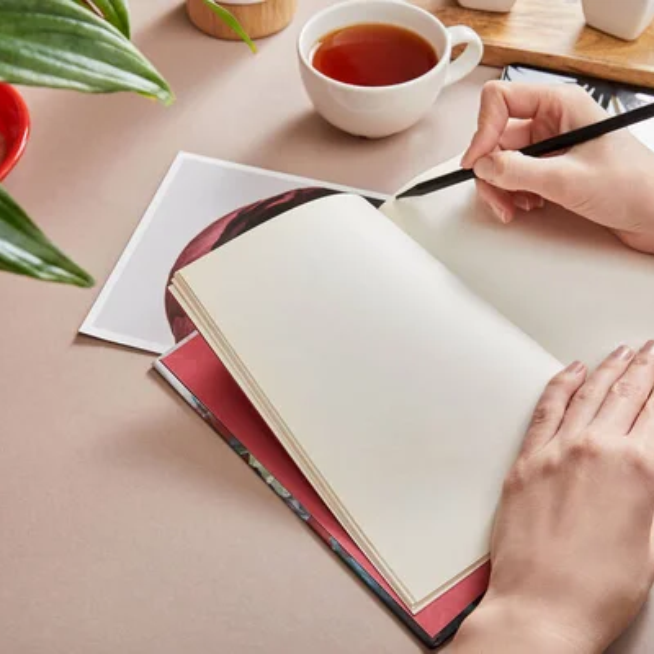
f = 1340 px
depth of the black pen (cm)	64.7
